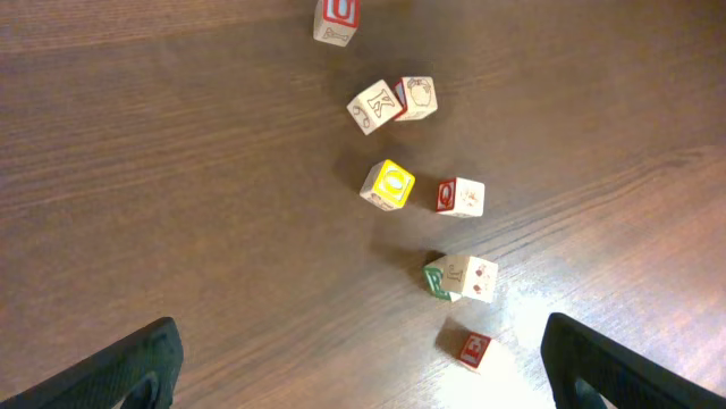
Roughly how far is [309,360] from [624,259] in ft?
1.264

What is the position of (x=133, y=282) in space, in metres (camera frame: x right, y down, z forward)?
(-0.160, 0.053, 0.253)

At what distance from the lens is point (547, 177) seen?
1.323ft

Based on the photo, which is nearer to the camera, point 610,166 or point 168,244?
point 168,244

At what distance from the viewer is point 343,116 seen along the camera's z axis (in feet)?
1.065

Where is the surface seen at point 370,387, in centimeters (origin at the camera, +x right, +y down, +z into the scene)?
(0.5, 15.1, 30.4)

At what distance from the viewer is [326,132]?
1.040 ft

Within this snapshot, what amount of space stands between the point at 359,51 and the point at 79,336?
30.7cm

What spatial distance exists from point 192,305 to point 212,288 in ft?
0.058

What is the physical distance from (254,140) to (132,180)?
9.1 centimetres

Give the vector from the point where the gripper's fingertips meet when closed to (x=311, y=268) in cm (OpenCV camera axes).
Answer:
(-4.2, 1.8, 20.3)

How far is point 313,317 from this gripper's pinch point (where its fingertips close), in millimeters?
210

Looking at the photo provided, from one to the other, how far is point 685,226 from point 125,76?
652 millimetres

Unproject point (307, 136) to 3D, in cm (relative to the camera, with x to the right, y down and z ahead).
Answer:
(-4.8, -5.7, 31.1)

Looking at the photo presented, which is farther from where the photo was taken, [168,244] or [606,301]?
[606,301]

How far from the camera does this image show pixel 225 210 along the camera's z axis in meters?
0.280

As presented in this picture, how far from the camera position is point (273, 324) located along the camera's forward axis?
0.282m

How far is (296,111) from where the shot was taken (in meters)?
0.310

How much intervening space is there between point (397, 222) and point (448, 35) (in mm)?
204

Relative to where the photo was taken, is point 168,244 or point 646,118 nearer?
point 168,244

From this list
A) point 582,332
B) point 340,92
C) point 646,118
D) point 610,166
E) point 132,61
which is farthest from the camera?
point 646,118

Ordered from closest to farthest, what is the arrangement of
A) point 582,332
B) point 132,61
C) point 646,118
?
1. point 582,332
2. point 132,61
3. point 646,118

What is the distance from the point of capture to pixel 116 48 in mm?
267

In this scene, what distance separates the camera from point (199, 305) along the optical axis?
0.872 ft

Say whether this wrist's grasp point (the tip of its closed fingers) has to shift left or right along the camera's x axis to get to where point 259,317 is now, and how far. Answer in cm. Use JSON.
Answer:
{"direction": "left", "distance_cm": 7.9}

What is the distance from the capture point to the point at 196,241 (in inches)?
10.64

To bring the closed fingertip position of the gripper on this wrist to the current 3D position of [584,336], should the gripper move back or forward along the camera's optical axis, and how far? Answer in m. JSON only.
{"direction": "back", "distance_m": 0.017}
